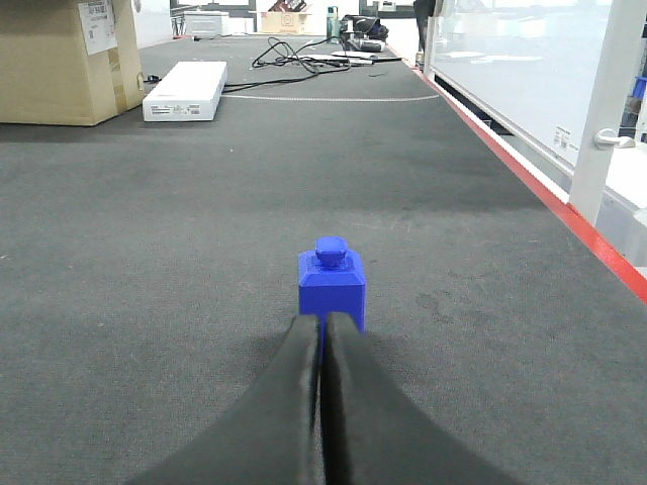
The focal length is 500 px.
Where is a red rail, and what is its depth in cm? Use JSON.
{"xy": [565, 217], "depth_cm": 61.2}
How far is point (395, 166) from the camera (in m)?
0.794
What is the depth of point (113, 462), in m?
0.290
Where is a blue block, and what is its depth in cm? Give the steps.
Location: (332, 287)
Edges: (298, 284), (366, 284)
Apparent span = 366 - 298 = 68 px
Real span ~ 4.6 cm
Distance = focal length * real span / apparent span = 500 * 4.6 / 68 = 33.8 cm
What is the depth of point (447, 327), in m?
0.407
